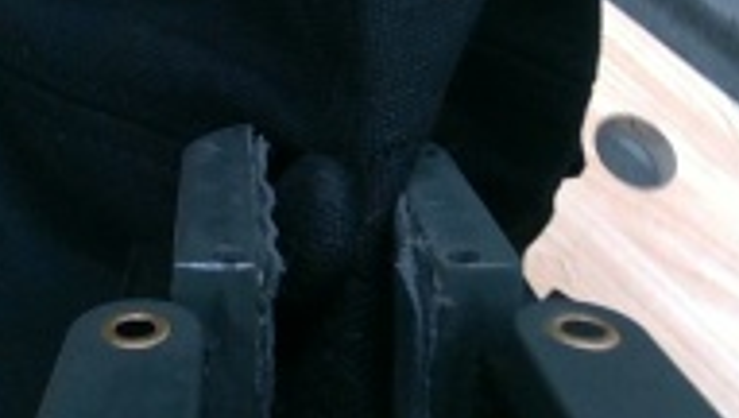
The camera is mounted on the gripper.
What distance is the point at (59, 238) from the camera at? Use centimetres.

13.2 cm from the camera.

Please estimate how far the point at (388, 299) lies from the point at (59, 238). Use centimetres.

Roughly 6.5 cm.

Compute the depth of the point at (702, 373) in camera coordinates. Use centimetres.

Roughly 45.9 cm from the viewpoint.

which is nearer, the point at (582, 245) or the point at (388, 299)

Pretty sure it's the point at (388, 299).

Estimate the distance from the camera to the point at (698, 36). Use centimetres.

145.9 cm from the camera.

